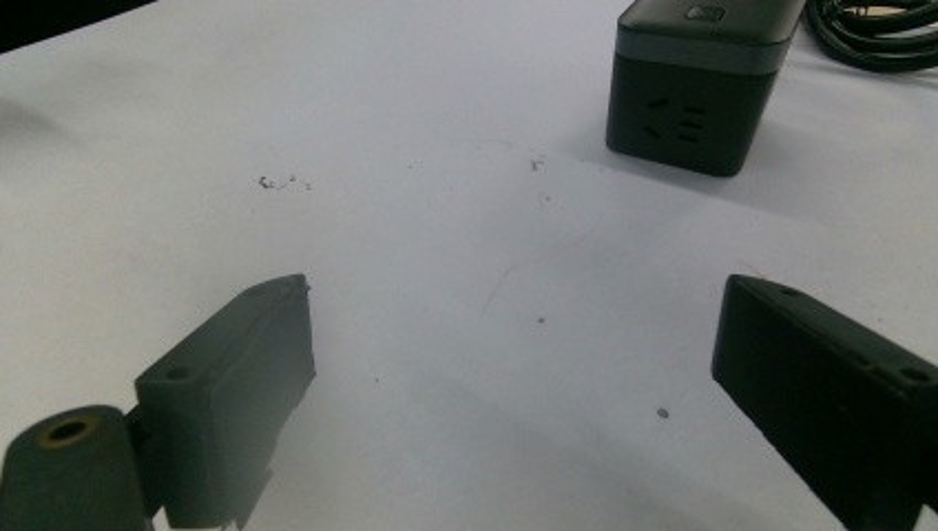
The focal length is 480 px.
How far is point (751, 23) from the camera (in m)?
0.170
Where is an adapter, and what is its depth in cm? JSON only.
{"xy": [702, 49], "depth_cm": 17.2}
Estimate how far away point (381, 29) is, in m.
0.353
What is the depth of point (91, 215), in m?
0.231
